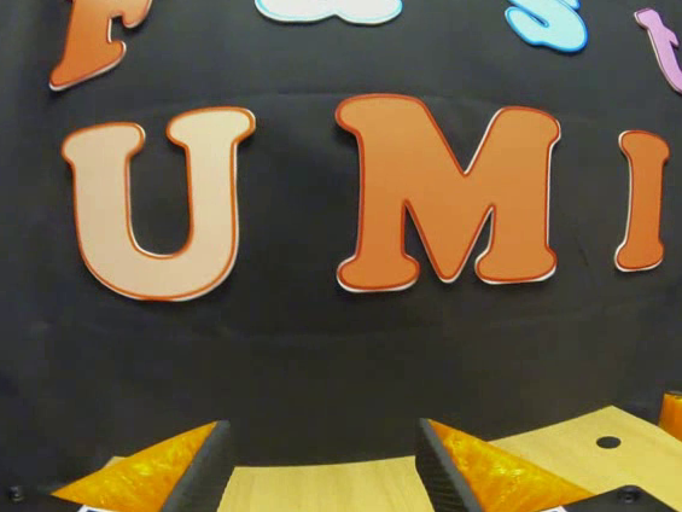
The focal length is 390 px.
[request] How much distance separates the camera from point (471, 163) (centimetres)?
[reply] about 55.8 cm
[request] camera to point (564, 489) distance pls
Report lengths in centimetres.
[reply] about 7.3 cm
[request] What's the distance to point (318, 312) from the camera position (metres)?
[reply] about 0.596 m
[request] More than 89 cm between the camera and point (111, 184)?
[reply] no
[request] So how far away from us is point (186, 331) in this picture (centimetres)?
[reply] about 57.8 cm
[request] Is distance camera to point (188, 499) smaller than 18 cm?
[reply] yes
